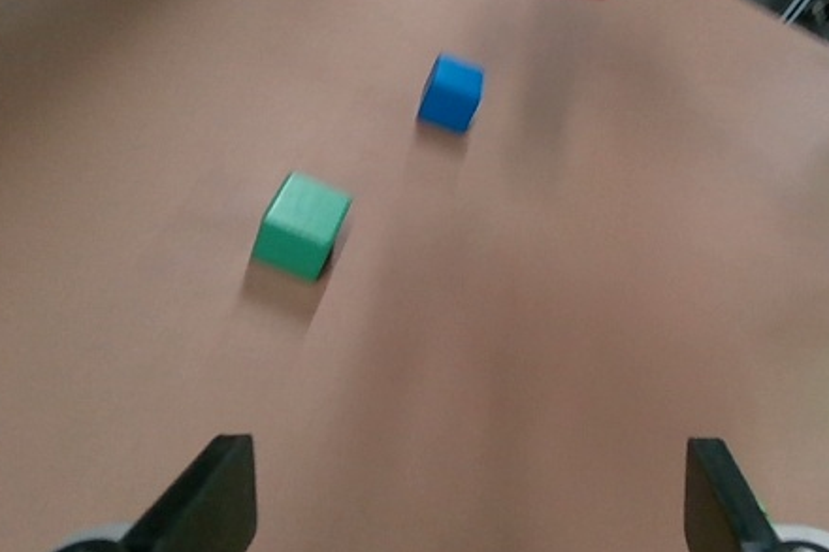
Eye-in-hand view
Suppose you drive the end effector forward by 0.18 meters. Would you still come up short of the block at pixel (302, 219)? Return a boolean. True
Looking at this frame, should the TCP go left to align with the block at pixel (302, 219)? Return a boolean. True
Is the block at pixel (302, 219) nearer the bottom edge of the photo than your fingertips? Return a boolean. False
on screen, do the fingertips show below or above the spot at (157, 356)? Below
